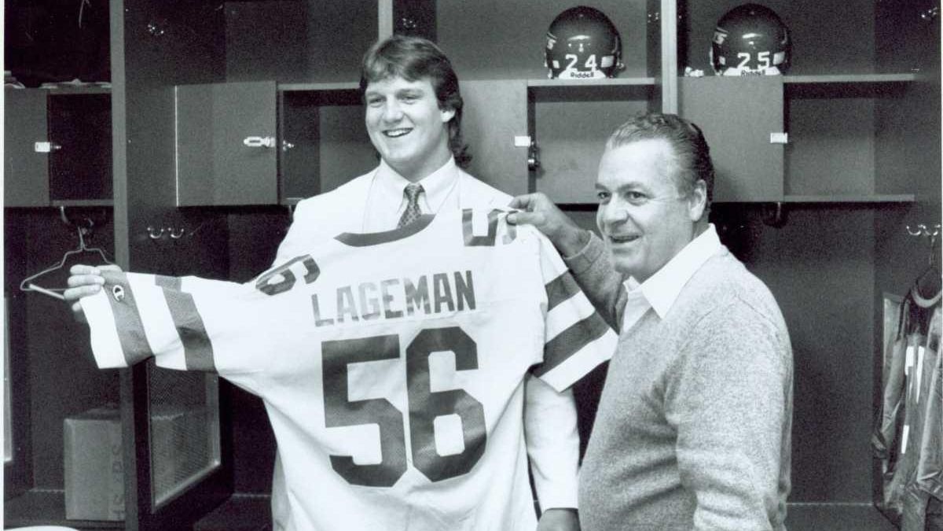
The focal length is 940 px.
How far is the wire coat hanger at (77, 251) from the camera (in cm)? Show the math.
Endpoints: (91, 219), (50, 297)
Actual size ≈ 26.2 cm
Apparent size = √((91 - 50)² + (297 - 219)²) = 88 px
Depth = focal length · actual size / apparent size = 940 · 26.2 / 88 = 279.9 cm
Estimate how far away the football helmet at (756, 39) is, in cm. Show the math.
Endpoints: (711, 42), (791, 42)
Actual size ≈ 21.6 cm
Apparent size = 791 - 711 = 80 px
Depth = focal length · actual size / apparent size = 940 · 21.6 / 80 = 253.8 cm
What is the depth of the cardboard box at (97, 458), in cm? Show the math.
Endpoints: (90, 410), (94, 522)
Actual size ≈ 30.8 cm
Apparent size = √((94 - 90)² + (522 - 410)²) = 112 px
Depth = focal length · actual size / apparent size = 940 · 30.8 / 112 = 258.5 cm
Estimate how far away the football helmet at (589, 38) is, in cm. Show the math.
Endpoints: (545, 46), (622, 46)
Actual size ≈ 20.9 cm
Apparent size = 622 - 545 = 77 px
Depth = focal length · actual size / apparent size = 940 · 20.9 / 77 = 255.1 cm
